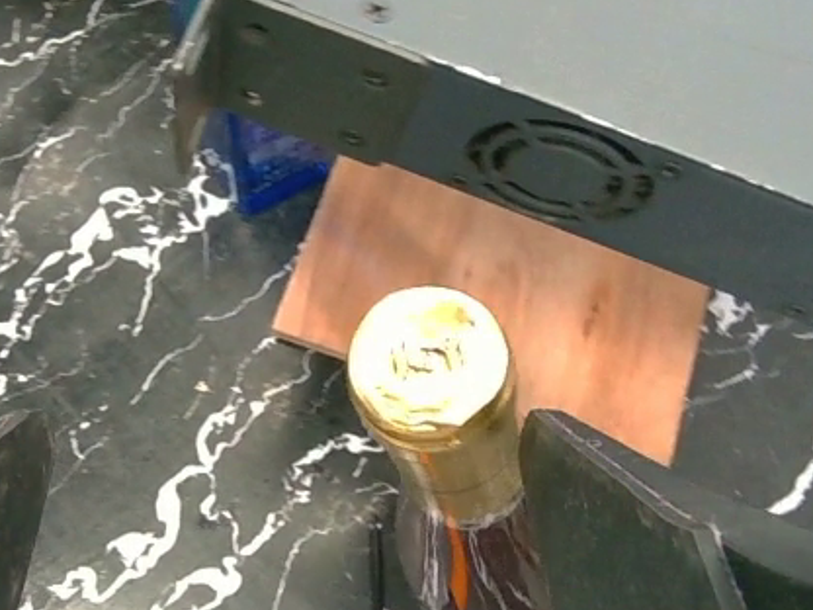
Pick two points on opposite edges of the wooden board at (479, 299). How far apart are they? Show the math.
Physical span ~ 22.0 cm
Edge pixels: (306, 242), (690, 370)
Apparent span = sqrt((690 - 306)**2 + (370 - 242)**2) = 405 px
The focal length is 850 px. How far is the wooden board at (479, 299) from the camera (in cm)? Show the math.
Depth = focal length * physical span / apparent span = 850 * 22.0 / 405 = 46.2 cm
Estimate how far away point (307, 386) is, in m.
0.466
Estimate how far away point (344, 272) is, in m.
0.472
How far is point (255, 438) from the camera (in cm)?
45.6
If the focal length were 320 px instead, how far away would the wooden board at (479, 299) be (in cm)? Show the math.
Depth = focal length * physical span / apparent span = 320 * 22.0 / 405 = 17.4 cm
